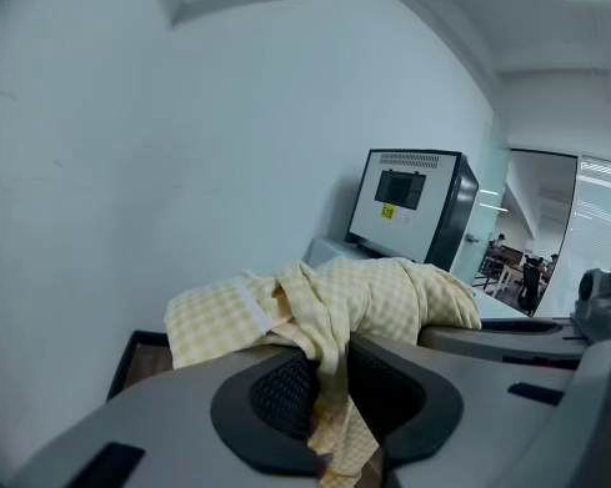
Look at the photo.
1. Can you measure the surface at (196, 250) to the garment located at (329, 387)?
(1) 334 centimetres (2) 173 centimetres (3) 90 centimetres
3
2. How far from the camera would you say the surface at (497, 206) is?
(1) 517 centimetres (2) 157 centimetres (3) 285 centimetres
2
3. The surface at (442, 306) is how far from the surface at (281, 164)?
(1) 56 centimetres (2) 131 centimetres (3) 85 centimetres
3
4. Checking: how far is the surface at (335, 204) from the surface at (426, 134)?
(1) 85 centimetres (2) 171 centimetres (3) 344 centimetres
1
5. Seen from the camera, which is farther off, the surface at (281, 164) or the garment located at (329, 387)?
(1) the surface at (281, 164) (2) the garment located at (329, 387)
1
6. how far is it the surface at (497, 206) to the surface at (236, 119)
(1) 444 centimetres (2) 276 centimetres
2
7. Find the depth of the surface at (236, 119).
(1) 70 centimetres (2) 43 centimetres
1
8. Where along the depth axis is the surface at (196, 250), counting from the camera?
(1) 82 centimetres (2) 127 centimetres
1
